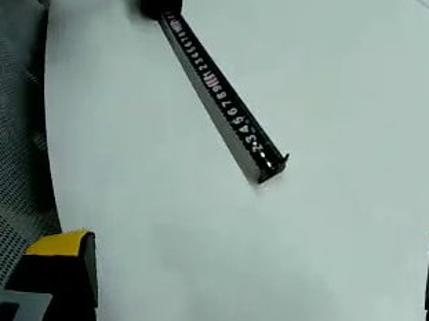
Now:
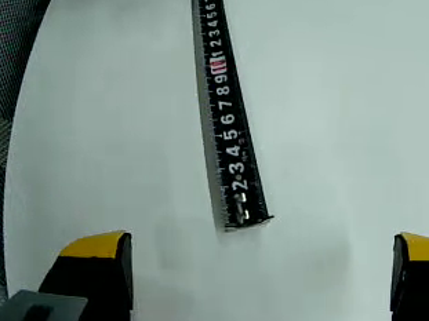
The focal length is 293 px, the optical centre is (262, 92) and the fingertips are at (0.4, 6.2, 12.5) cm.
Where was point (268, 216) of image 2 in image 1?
[283, 159]
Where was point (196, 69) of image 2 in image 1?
[194, 87]
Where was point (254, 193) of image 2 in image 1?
[269, 148]
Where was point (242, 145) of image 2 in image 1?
[249, 123]
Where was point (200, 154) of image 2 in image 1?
[220, 141]
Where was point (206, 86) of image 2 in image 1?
[208, 95]
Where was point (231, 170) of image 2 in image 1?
[247, 141]
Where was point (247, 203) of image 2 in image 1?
[266, 156]
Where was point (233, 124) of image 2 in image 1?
[238, 113]
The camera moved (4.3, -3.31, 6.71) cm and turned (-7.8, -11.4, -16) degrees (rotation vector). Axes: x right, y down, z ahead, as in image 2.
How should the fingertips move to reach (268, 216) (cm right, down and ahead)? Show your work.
Match in image 1: (283, 159)
Lens distortion: small
Corrected for the turn = (283, 159) rotated by (7.8, 11.4, 16) degrees = (327, 131)
Disparity in y = 131 − 216 = -85 px
Pixels from centre = 131 − 92 = 39 px
Depth = (focal length × move down − pixels from centre × move ahead) ÷ disparity = (293 × (-3.31) − 39 × 6.71) ÷ (-85) = (-969.83 − 261.69) ÷ (-85) = -1231.52 ÷ (-85) = 14.5 cm
Right of the camera ≈ 0.3 cm
Down from the camera ≈ 6.6 cm
Offset = (right, down, depth) − fingertips = (0.3, 6.6, 14.5) − (0.4, 6.2, 12.5) = (-0.1, 0.4, 2.0) cm
Between the fingers? no
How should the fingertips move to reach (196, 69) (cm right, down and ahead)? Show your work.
Match in image 1: (194, 87)
Lens distortion: small
Corrected for the turn = (194, 87) rotated by (7.8, 11.4, 16) degrees = (262, 37)
Disparity in x = 262 − 196 = 66 px
Pixels from centre = 262 − 262 = 0 px
Depth = (focal length × move right − pixels from centre × move ahead) ÷ disparity = (293 × 4.3 − 0 × 6.71) ÷ 66 = (1259.9 − 0) ÷ 66 = 1259.9 ÷ 66 = 19.1 cm
Right of the camera = (x − centre x) × depth ÷ focal length = (196 − 262) × 19.1 ÷ 293 = -4.3 cm
Down from the camera = (y − centre y) × depth ÷ focal length = (69 − 92) × 19.1 ÷ 293 = -1.5 cm
Offset = (right, down, depth) − fingertips = (-4.3, -1.5, 19.1) − (0.4, 6.2, 12.5) = (-4.7, -7.7, 6.6) cm
Between the fingers? no
